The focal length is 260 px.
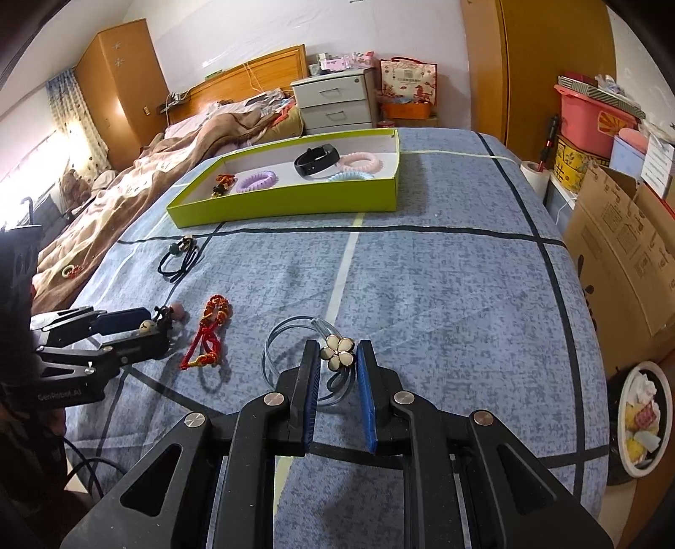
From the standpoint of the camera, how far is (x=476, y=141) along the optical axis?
0.985 ft

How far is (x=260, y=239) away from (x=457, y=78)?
1.77 metres

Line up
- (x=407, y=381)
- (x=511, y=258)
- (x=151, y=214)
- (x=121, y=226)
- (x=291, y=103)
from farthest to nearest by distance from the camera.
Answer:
(x=291, y=103), (x=121, y=226), (x=151, y=214), (x=511, y=258), (x=407, y=381)

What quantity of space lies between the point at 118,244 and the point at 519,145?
4.121 feet

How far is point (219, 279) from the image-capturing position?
203mm

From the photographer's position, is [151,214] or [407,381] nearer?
[407,381]

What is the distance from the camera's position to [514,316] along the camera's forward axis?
12.9cm

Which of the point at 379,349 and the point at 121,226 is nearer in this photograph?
the point at 379,349

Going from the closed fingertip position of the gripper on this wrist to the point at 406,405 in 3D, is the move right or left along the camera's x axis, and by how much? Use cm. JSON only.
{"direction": "right", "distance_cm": 2.0}

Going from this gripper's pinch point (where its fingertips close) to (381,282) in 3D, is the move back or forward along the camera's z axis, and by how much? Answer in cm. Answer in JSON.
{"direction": "forward", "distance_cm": 3.9}

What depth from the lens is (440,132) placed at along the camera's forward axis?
0.34 metres

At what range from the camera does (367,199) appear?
0.700ft

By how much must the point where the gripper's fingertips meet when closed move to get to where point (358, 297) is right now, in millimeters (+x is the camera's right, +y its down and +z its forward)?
(13, -28, 36)

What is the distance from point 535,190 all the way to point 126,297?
1209mm

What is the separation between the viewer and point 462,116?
1.32 metres

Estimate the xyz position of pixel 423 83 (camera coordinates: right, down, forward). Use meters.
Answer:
(0.516, -1.178, 1.127)

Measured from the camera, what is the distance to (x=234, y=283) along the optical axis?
19.7 centimetres

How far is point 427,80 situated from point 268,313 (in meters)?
1.64

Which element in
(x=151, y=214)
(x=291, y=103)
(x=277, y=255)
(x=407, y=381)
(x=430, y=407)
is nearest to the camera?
(x=430, y=407)

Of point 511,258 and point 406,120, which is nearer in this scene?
point 511,258

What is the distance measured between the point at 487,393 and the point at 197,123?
212.0 cm

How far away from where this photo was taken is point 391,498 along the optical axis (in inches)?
3.32

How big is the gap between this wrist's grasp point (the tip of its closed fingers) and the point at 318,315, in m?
0.04

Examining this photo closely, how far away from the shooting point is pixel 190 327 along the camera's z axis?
6.85 inches

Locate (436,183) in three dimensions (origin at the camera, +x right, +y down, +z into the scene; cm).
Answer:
(10.3, -10.3, 23.8)

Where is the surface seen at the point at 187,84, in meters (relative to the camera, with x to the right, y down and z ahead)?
(-1.318, -1.771, 1.502)

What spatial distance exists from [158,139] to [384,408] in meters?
2.56
